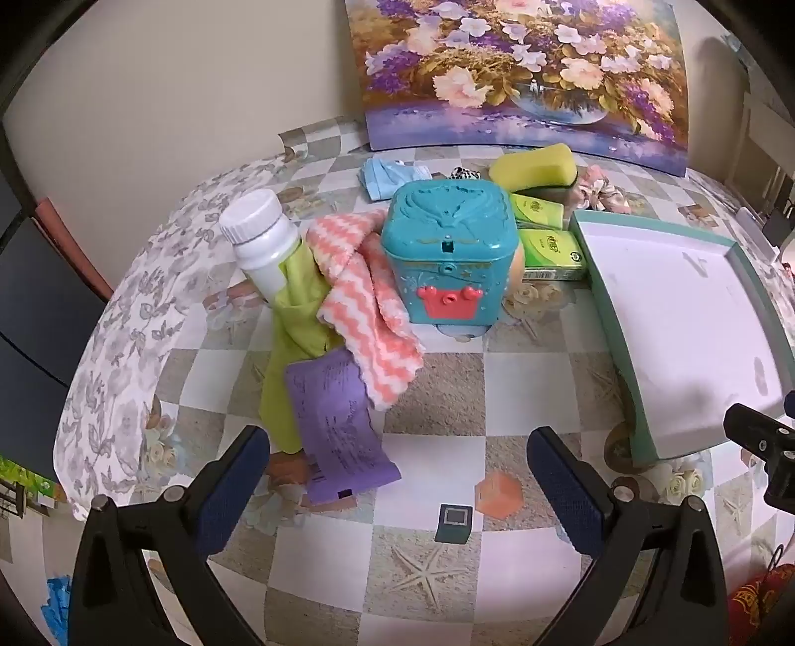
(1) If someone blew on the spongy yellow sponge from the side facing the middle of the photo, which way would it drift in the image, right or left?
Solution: right
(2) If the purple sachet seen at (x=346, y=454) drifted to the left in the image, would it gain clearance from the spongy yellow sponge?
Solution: yes
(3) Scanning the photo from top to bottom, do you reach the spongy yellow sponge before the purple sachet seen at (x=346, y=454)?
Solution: yes
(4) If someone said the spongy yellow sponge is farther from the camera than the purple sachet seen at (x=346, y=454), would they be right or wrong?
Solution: right
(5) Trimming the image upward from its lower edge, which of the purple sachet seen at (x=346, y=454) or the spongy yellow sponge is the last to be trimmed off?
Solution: the spongy yellow sponge
